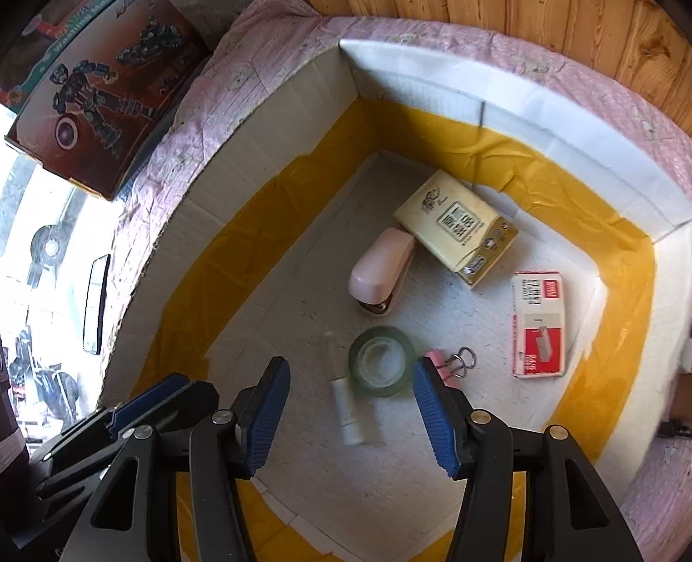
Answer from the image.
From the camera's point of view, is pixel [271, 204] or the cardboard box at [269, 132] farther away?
pixel [271, 204]
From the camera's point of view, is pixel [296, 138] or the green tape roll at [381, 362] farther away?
green tape roll at [381, 362]
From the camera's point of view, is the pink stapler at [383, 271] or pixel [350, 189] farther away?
pixel [350, 189]
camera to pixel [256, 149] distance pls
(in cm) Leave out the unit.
13.6
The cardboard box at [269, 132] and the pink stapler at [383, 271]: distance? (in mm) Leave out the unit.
105
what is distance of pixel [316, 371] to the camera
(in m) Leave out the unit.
0.202
